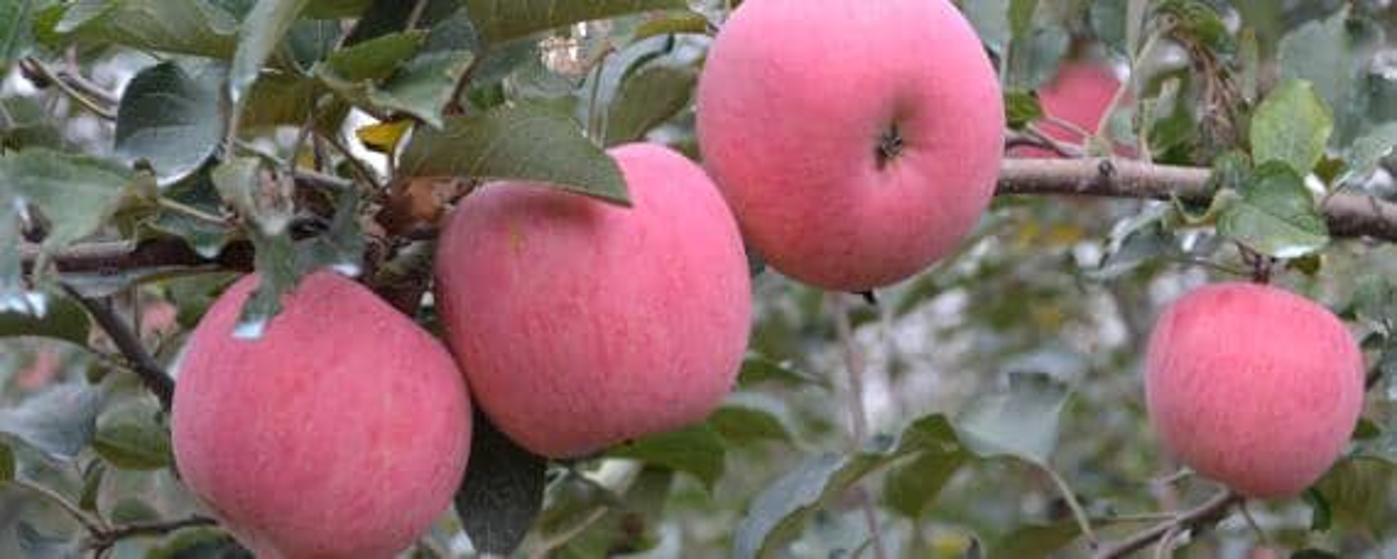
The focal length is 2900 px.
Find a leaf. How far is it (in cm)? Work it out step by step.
Position in the image: (518, 153)
Edge pixels: (410, 140), (618, 167)
Apparent size = sqrt((618 - 410)**2 + (167 - 140)**2) = 210 px
Actual size ~ 5.6 cm
Depth = focal length * actual size / apparent size = 2900 * 5.6 / 210 = 77.3 cm
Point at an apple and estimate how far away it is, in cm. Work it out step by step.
Position in the image: (596, 305)
Edge pixels: (447, 339), (746, 270)
Apparent size = sqrt((746 - 447)**2 + (339 - 270)**2) = 307 px
Actual size ~ 8.4 cm
Depth = focal length * actual size / apparent size = 2900 * 8.4 / 307 = 79.3 cm
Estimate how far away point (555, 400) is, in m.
0.791
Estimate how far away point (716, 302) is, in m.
0.802
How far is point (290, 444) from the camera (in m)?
0.762
